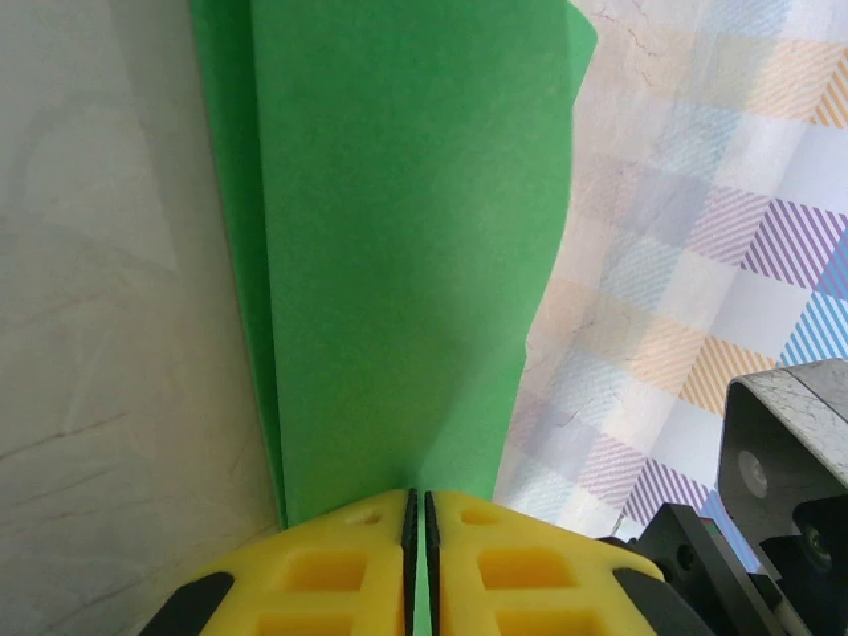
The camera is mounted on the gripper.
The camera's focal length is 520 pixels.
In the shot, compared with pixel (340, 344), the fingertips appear lower.
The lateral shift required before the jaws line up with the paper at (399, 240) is 3 mm left.
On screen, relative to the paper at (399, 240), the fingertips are lower.
